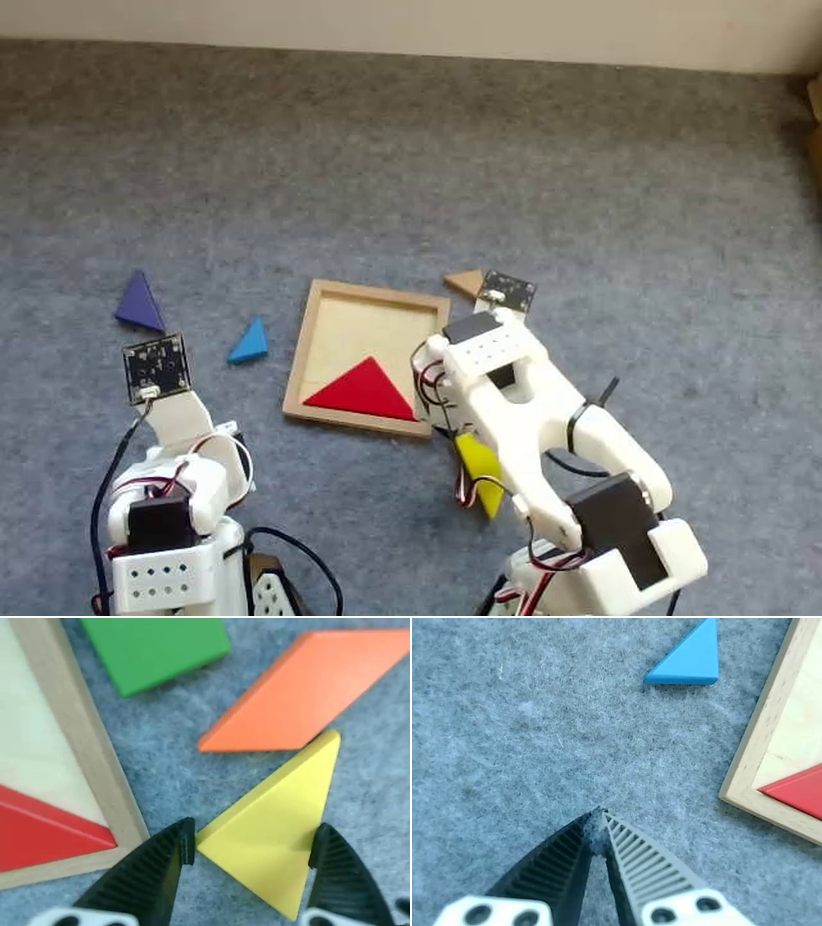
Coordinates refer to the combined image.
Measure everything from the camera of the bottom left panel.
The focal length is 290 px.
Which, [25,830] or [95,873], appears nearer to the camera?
[25,830]

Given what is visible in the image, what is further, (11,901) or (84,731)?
(11,901)

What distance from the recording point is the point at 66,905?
0.136 m

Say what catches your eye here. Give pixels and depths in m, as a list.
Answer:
- yellow wooden triangle (275, 830): 0.113 m

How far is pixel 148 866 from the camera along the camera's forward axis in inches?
3.60

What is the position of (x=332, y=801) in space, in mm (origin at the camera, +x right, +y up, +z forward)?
(49, -12, 117)

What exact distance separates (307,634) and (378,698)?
0.120ft

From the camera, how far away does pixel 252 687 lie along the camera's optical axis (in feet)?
0.295

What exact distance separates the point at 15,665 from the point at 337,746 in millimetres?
103

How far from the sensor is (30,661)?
0.079 metres

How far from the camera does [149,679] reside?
0.269 ft

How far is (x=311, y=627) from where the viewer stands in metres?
0.086

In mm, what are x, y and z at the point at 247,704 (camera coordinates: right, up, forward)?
(11, 20, 87)

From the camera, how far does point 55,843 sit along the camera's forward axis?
10.7cm

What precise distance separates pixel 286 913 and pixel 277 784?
0.074 m

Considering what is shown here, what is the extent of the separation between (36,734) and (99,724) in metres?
0.022

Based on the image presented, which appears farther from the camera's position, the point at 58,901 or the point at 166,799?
the point at 58,901

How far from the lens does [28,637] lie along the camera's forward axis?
0.076m
